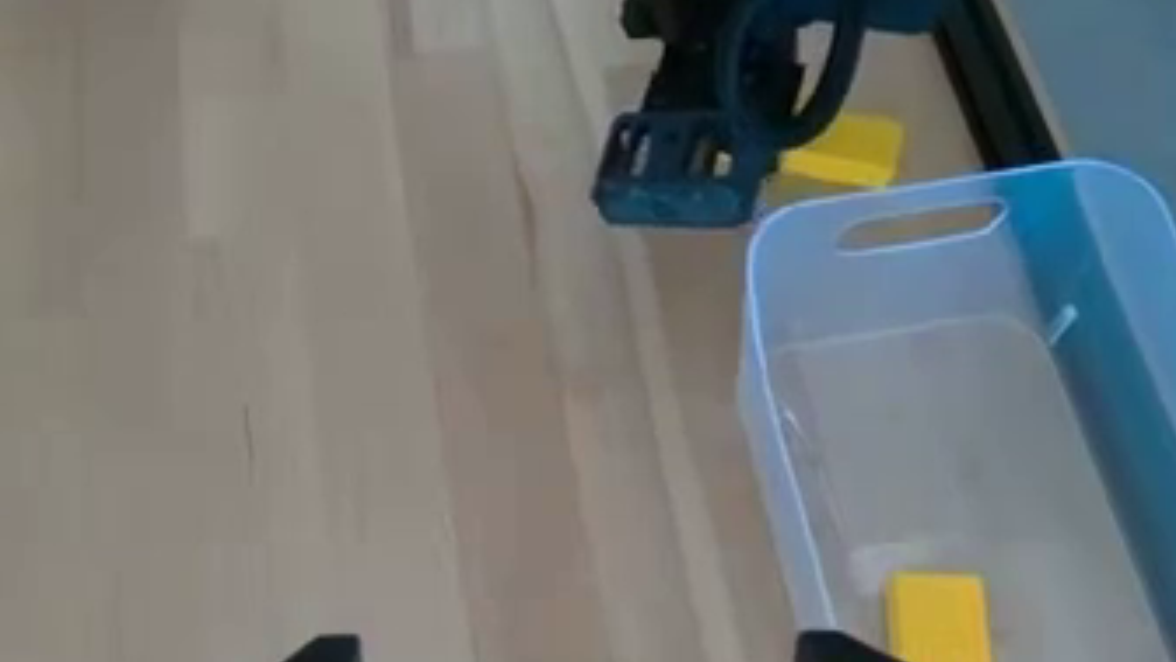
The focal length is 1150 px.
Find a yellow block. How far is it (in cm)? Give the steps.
Position in the image: (932, 600)
Edge pixels: (889, 641), (990, 631)
Size in pixels = sqrt((990 - 889)^2 + (641 - 631)^2) = 101 px
Actual size ≈ 3.4 cm
Distance from the camera = focal length * actual size / size in pixels = 1150 * 3.4 / 101 = 38.7 cm
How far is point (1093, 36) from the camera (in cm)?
147.0
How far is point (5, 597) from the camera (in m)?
0.43
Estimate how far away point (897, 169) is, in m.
0.48
